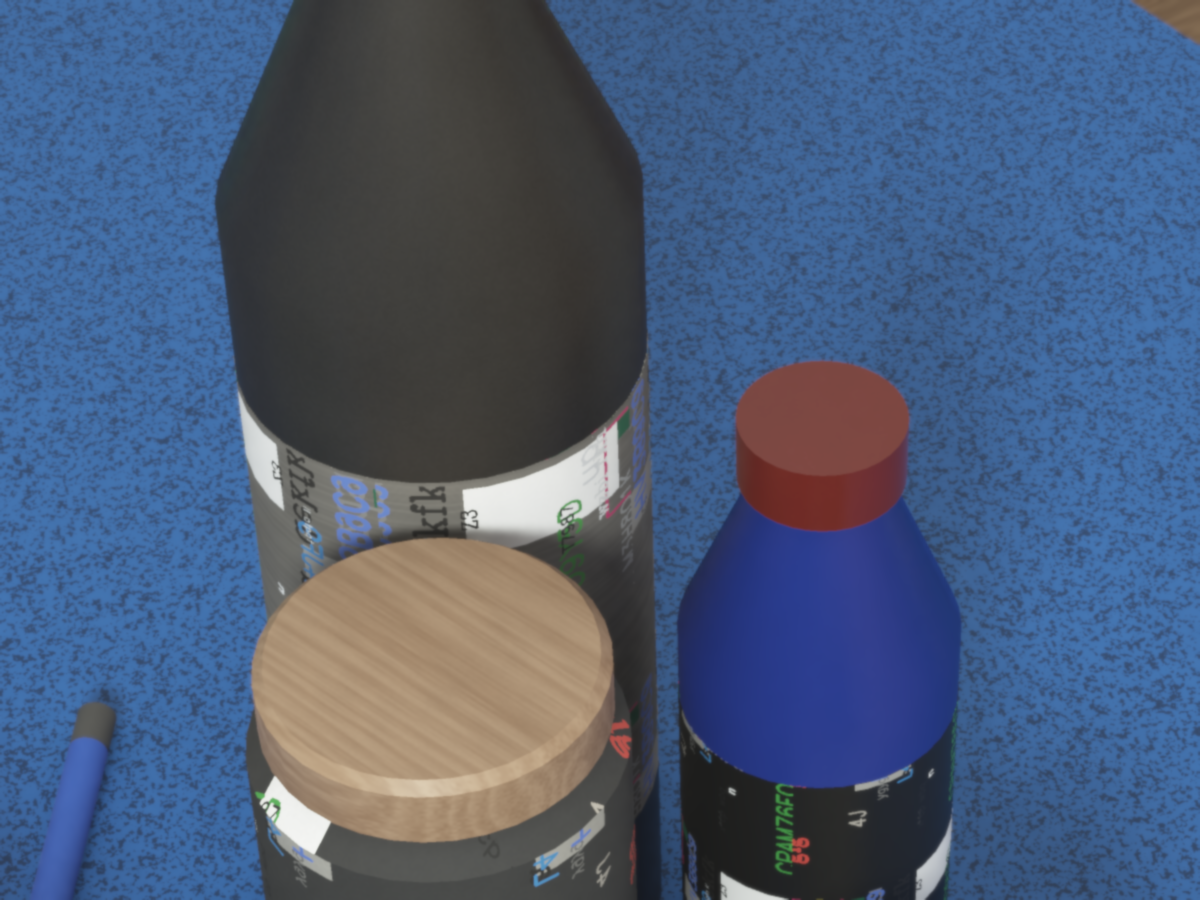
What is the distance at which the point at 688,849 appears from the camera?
0.690 meters

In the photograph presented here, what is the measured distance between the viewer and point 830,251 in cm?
92.1

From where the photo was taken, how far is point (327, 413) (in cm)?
63.4

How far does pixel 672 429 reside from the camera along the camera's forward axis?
2.862 feet

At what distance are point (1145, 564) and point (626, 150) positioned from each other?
0.242 metres

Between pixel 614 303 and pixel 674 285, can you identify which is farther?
pixel 674 285

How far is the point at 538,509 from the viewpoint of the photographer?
0.649 m

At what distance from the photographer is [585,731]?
0.606 metres

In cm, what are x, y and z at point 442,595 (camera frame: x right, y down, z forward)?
(-2.7, 2.5, 62.8)

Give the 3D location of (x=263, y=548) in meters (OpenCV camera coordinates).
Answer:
(-0.063, 0.018, 0.681)

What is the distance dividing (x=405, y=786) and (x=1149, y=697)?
0.257m

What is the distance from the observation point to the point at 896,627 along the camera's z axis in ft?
2.099

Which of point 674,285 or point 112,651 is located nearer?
point 112,651

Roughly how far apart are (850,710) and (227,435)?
274mm

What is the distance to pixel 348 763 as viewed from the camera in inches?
23.58
